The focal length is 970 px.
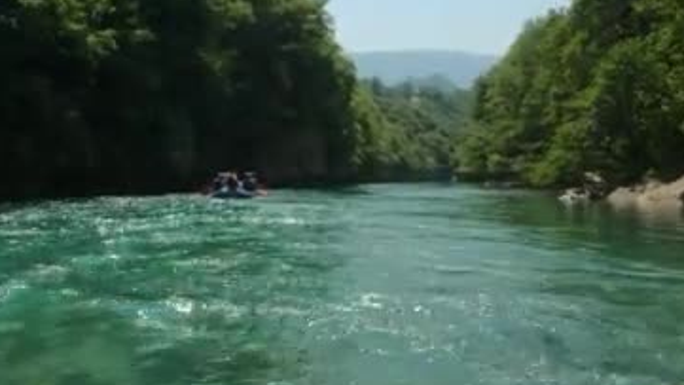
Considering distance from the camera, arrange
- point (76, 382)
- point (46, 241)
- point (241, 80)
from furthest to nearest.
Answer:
point (241, 80) > point (46, 241) > point (76, 382)

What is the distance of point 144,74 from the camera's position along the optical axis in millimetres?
40336

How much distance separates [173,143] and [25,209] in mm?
19233

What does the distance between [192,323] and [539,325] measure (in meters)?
3.35

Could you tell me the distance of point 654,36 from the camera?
106 ft

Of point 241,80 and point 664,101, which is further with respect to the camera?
point 241,80

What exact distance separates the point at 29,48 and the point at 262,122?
2585 centimetres

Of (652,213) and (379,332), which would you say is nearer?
(379,332)

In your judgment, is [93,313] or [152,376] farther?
[93,313]

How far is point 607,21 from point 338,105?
85.7 ft

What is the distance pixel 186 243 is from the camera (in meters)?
16.1

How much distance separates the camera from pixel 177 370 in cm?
729

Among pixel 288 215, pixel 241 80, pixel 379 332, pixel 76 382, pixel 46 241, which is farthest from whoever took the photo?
pixel 241 80

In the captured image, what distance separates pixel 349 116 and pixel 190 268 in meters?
58.9

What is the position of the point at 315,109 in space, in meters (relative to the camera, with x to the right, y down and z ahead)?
(-1.81, -5.62, 65.28)

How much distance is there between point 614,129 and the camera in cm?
4094

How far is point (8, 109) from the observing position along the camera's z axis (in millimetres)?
33026

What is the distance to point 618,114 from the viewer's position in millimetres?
40547

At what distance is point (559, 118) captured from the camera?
179 feet

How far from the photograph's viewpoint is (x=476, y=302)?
1061cm

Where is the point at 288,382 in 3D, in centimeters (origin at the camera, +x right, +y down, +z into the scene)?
(-39, 140, 707)

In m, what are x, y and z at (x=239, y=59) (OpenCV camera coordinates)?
(-5.95, -7.69, 55.98)

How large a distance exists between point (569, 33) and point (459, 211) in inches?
964
